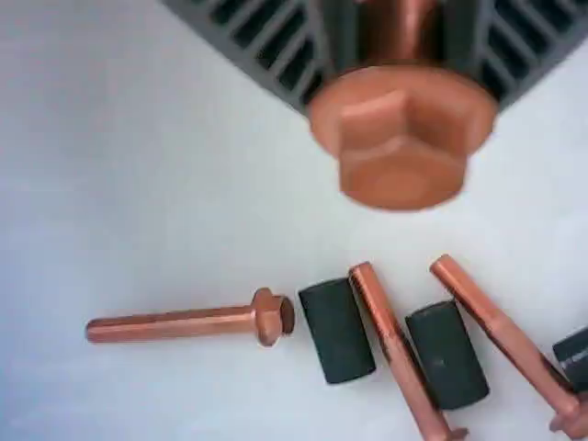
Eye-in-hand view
Estimate the camera's range to the surface at (193, 377). Roughly is fine. Tell me briefly.

Roughly 9 inches.

Looking at this photo, what's the depth of the surface at (139, 390)? Roughly is fine. Tell me briefly.

The camera is 9 inches from the surface at (139, 390).

Please report the distance between the lens and the surface at (59, 361). Roughly is fine. Tell me briefly.

I'd say 9 inches.

Less than 6 inches between the lens and the surface at (71, 283)?

No.

